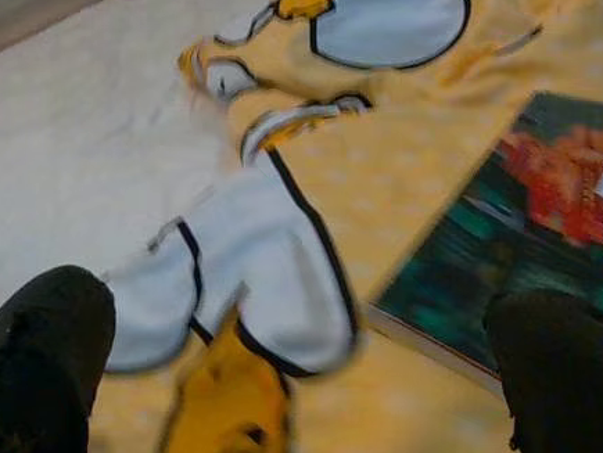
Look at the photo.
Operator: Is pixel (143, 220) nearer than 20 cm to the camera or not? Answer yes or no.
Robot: No.
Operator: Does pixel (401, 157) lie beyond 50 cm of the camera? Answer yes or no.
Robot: No.
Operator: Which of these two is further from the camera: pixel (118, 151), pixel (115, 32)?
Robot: pixel (115, 32)
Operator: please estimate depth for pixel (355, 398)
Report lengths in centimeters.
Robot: 21.0
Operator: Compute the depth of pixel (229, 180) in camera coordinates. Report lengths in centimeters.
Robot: 34.7
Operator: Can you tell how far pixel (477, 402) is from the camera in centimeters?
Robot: 20.2
